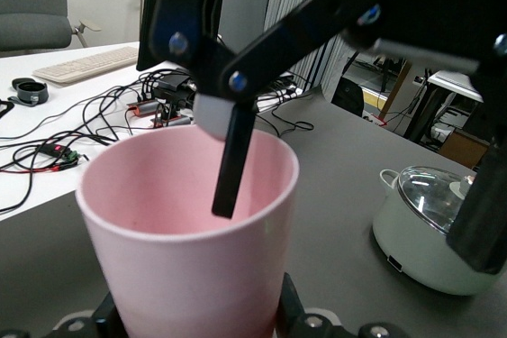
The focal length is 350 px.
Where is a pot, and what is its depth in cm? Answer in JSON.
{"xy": [416, 215], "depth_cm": 60.9}
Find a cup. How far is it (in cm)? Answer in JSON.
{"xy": [194, 277], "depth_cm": 8.5}
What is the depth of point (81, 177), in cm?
10.1
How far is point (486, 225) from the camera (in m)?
0.136
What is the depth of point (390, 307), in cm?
60.4
